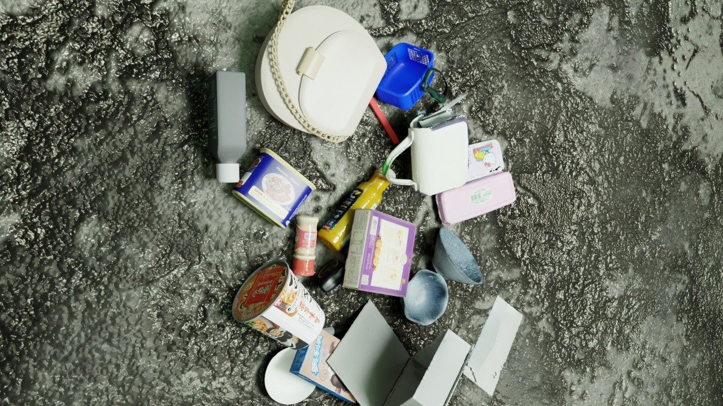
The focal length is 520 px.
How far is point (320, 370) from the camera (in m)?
0.928
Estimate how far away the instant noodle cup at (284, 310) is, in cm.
88.7
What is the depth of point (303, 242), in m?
0.912
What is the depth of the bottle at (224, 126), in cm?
84.3
